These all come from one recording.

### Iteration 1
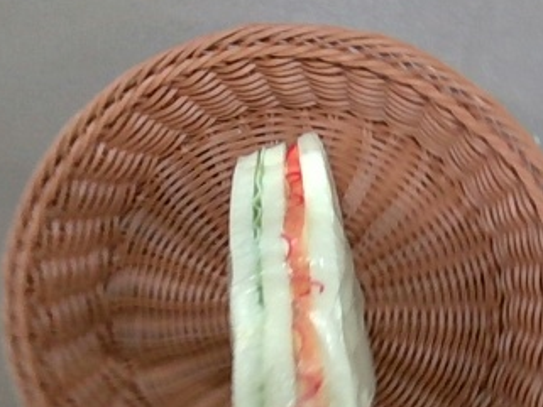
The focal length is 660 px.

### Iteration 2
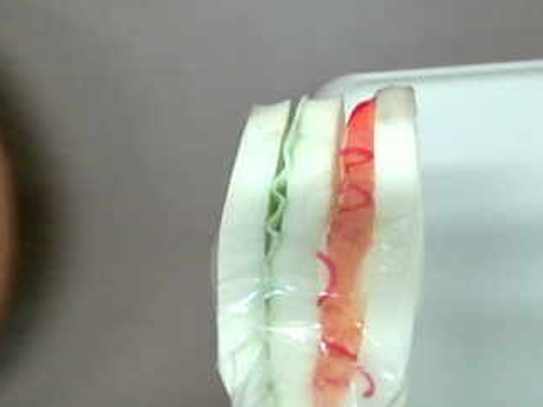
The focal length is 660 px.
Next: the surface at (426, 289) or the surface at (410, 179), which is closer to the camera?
the surface at (410, 179)
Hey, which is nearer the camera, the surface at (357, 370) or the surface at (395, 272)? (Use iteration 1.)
the surface at (357, 370)
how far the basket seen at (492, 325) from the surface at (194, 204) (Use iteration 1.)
176 millimetres
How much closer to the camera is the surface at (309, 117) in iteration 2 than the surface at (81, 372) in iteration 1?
205 millimetres
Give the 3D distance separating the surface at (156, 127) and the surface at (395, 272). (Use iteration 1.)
144 millimetres
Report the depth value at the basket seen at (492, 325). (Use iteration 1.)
345 millimetres
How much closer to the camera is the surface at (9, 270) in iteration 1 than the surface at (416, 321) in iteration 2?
62 millimetres
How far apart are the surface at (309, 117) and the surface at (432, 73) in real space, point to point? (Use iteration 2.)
237 millimetres
